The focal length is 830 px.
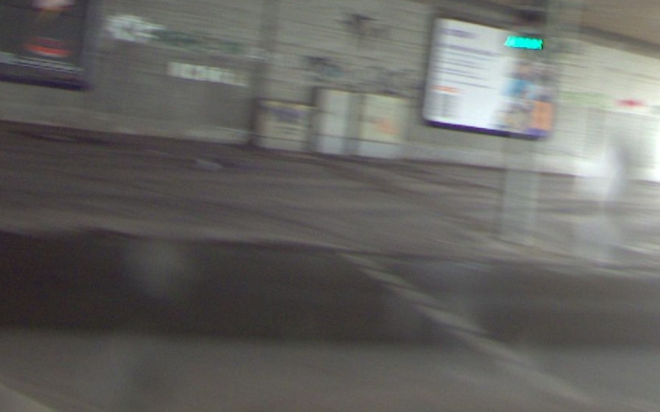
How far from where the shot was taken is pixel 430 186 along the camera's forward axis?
14626mm

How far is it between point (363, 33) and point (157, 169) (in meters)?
8.71

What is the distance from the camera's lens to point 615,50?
2242 centimetres

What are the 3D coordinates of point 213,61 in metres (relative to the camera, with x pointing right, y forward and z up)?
(-2.51, 18.82, 3.11)

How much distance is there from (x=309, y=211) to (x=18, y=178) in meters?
3.31

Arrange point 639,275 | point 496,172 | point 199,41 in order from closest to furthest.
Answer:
point 639,275 → point 199,41 → point 496,172

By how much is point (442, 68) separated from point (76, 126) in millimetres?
8509

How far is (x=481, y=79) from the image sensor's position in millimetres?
21056

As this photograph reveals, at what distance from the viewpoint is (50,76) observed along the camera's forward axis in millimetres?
17759

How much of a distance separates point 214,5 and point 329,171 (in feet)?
18.0

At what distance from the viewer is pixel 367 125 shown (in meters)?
19.8

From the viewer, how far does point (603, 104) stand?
22.6 meters

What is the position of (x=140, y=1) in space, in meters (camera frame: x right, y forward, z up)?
(-3.95, 18.14, 4.19)

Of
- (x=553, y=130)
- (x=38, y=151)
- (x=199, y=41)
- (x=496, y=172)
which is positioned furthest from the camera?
(x=553, y=130)

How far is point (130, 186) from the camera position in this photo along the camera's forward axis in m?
10.6

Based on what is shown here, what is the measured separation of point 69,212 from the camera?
28.2 feet

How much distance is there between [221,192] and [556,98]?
13610 mm

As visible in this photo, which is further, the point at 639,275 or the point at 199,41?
the point at 199,41

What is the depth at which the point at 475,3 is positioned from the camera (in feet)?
68.1

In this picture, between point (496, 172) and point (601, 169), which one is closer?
point (496, 172)

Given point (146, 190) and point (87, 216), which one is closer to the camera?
point (87, 216)

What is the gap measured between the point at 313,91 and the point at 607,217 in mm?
8882

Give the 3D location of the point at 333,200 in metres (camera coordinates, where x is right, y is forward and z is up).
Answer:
(0.08, 11.63, 0.09)
